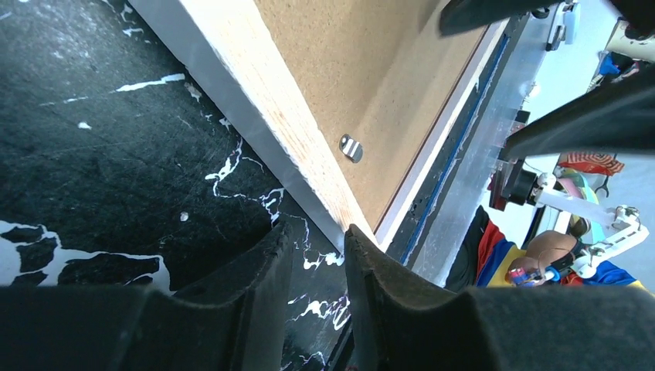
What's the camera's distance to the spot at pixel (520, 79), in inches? About 24.6in
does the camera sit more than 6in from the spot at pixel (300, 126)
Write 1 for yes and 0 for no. 0
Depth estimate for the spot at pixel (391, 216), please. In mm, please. About 222mm
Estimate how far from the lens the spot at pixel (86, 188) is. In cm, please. About 7.7cm
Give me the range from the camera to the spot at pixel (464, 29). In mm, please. About 165mm
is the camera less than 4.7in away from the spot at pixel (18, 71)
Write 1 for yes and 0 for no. 1
